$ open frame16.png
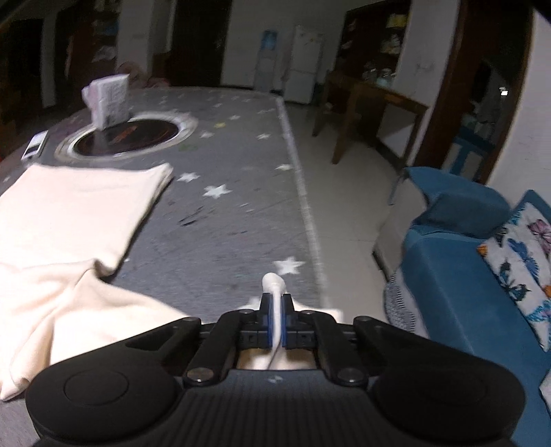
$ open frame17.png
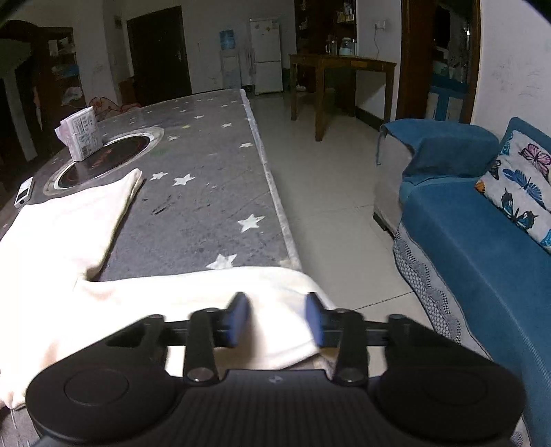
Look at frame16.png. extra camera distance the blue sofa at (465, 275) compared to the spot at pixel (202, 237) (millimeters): 512
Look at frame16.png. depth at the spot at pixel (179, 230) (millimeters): 239
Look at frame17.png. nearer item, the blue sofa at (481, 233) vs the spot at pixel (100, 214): spot at pixel (100, 214)
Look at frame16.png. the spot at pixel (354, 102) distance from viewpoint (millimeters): 1811
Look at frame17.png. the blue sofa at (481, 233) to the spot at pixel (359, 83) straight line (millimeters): 2487
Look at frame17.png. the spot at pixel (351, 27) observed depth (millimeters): 2184
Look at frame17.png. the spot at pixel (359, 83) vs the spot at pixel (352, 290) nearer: spot at pixel (352, 290)
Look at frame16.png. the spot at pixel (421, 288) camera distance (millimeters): 798
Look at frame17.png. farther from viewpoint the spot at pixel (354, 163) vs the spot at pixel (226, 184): spot at pixel (354, 163)
